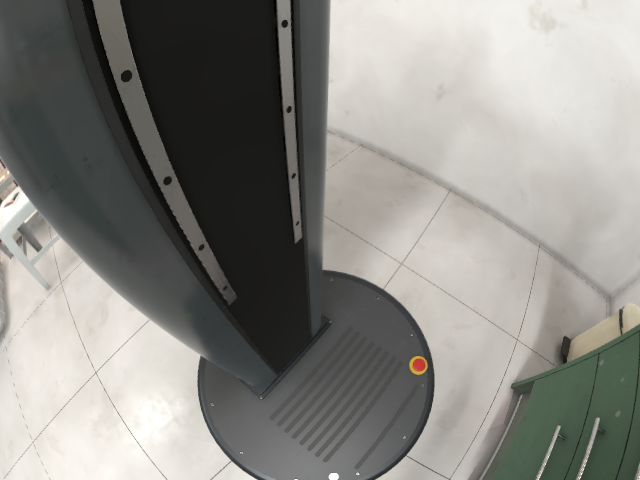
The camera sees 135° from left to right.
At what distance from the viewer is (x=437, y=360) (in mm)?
826

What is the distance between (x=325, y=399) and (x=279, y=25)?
0.64 metres

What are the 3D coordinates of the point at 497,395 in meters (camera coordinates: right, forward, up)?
(0.641, 0.722, -0.562)

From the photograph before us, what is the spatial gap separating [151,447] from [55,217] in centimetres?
98.3

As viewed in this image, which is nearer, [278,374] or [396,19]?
[278,374]

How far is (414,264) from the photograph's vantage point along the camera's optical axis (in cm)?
106.8

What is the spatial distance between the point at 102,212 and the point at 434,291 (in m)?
1.07

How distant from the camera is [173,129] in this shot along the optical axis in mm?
114

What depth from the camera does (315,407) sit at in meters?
0.53

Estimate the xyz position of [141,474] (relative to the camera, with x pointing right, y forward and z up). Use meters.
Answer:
(-0.606, 0.530, -0.796)

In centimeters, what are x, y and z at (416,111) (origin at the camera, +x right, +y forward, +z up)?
(48.6, 120.7, 64.7)

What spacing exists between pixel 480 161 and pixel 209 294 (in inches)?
53.22

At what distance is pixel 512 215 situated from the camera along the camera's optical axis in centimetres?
117.7

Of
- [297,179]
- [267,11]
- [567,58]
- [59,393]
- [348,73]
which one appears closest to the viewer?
[267,11]

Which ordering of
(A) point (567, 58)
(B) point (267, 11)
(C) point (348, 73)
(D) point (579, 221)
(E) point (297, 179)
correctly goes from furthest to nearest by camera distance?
(C) point (348, 73) → (D) point (579, 221) → (A) point (567, 58) → (E) point (297, 179) → (B) point (267, 11)

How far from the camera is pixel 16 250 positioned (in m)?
0.70

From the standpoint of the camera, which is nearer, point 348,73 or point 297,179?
point 297,179

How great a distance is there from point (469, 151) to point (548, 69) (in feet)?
1.90

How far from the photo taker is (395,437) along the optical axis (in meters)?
0.48

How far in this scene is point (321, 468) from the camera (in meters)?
0.44

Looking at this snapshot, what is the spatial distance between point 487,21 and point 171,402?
6.038 feet

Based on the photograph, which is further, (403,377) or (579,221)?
(579,221)

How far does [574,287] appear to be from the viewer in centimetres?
96.7
